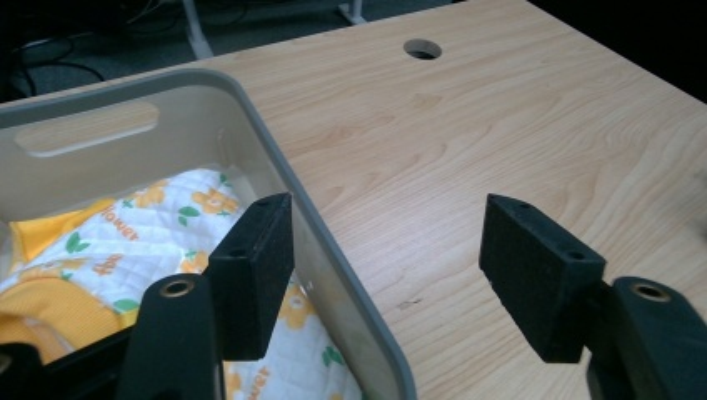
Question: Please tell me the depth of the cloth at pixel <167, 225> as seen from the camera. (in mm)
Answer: 236mm or so.

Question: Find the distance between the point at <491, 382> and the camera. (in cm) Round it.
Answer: It's about 23cm away.

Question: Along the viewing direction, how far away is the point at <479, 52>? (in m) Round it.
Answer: Looks like 0.47m.

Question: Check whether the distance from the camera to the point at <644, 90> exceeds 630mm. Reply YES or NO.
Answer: NO

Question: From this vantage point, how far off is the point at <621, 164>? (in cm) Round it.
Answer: Its depth is about 36cm.

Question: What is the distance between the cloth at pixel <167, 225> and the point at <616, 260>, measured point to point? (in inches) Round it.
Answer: I get 13in.

